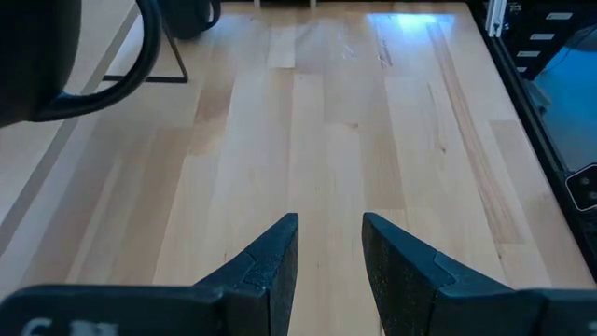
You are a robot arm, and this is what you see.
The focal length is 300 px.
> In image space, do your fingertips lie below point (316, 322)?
No.
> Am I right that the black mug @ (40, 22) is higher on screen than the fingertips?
Yes.
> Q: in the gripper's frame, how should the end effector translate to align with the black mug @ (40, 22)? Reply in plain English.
That's 11.0 cm to the left and 7.0 cm up.
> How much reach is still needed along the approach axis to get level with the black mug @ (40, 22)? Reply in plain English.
Roughly 3.0 cm ahead of the tips.
